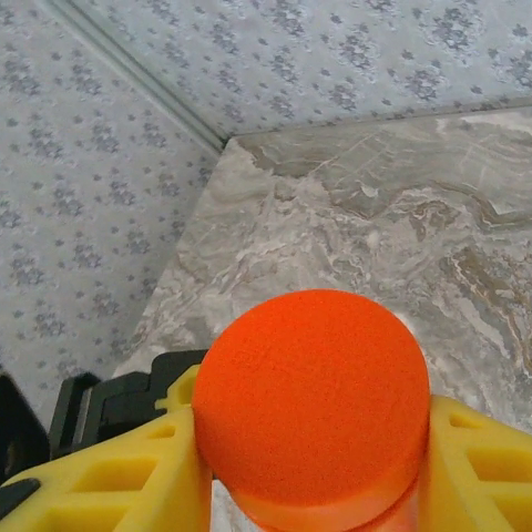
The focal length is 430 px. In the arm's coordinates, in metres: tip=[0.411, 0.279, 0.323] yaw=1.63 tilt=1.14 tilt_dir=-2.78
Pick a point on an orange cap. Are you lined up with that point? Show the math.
Orange cap: at (310, 401)
Going straight down, the gripper lands at: (309, 430)
Offset right in the image: about 0.007 m
Offset up in the image: about 0.003 m
Image right, in the arm's axes = (cos(yaw), sin(yaw)) = (cos(1.63), sin(1.63)) = (-0.059, 0.998)
Image up, in the arm's axes = (-sin(yaw), cos(yaw)) = (-0.998, -0.059)
Move = offset right * image right + offset up * image up = 0.007 * (-0.059, 0.998) + 0.003 * (-0.998, -0.059) = (-0.003, 0.007) m
Target = tip + move = (0.411, 0.279) + (-0.003, 0.007) = (0.408, 0.286) m
Distance to move = sqrt((-0.003)^2 + 0.007^2) = 0.008 m
Lined up (within 0.02 m)? 0.008 < 0.02, so yes
